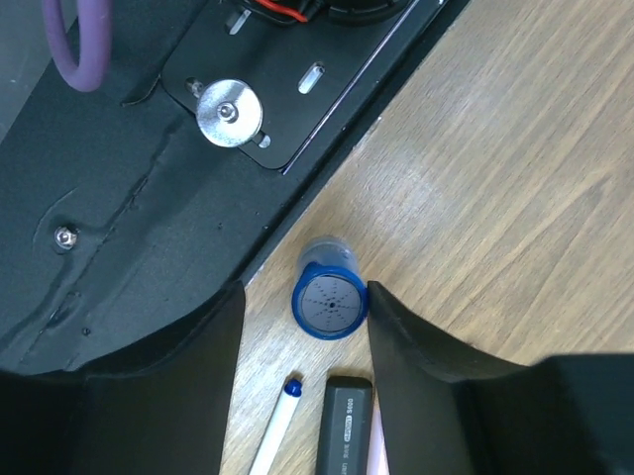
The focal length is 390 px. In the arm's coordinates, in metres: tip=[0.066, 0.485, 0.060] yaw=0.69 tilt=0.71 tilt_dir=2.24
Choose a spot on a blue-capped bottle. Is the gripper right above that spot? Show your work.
Blue-capped bottle: at (329, 300)
Where the gripper would land: (303, 290)
Error right in the image ~ 0.009 m
Error up in the image ~ 0.000 m
Image right, in the arm's axes = (cos(yaw), sin(yaw)) = (cos(0.69), sin(0.69)) = (0.771, 0.637)
Image up, in the arm's axes = (-sin(yaw), cos(yaw)) = (-0.637, 0.771)
Move = error right * image right + error up * image up = 0.009 * (0.771, 0.637) + 0.000 * (-0.637, 0.771) = (0.007, 0.006) m
Target = tip + move = (0.066, 0.485) + (0.007, 0.006) = (0.073, 0.491) m
Length of the move = sqrt(0.007**2 + 0.006**2) = 0.009 m
Lined up (within 0.02 m)? 0.009 < 0.02, so yes
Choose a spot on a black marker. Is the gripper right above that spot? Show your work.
Black marker: at (346, 427)
Where the gripper would land: (303, 290)
Error right in the image ~ 0.019 m
Error up in the image ~ -0.082 m
Image right, in the arm's axes = (cos(yaw), sin(yaw)) = (cos(0.69), sin(0.69)) = (0.771, 0.637)
Image up, in the arm's axes = (-sin(yaw), cos(yaw)) = (-0.637, 0.771)
Move = error right * image right + error up * image up = 0.019 * (0.771, 0.637) + (-0.082) * (-0.637, 0.771) = (0.067, -0.051) m
Target = tip + move = (0.066, 0.485) + (0.067, -0.051) = (0.133, 0.434) m
Length of the move = sqrt(0.067**2 + (-0.051)**2) = 0.084 m
Lined up (within 0.02 m)? 0.084 >= 0.02, so no
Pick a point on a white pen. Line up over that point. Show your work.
White pen: at (275, 428)
Where the gripper would land: (303, 290)
Error right in the image ~ -0.017 m
Error up in the image ~ -0.086 m
Image right, in the arm's axes = (cos(yaw), sin(yaw)) = (cos(0.69), sin(0.69)) = (0.771, 0.637)
Image up, in the arm's axes = (-sin(yaw), cos(yaw)) = (-0.637, 0.771)
Move = error right * image right + error up * image up = -0.017 * (0.771, 0.637) + (-0.086) * (-0.637, 0.771) = (0.042, -0.077) m
Target = tip + move = (0.066, 0.485) + (0.042, -0.077) = (0.108, 0.408) m
Length of the move = sqrt(0.042**2 + (-0.077)**2) = 0.088 m
Lined up already (within 0.02 m)? 0.088 >= 0.02, so no
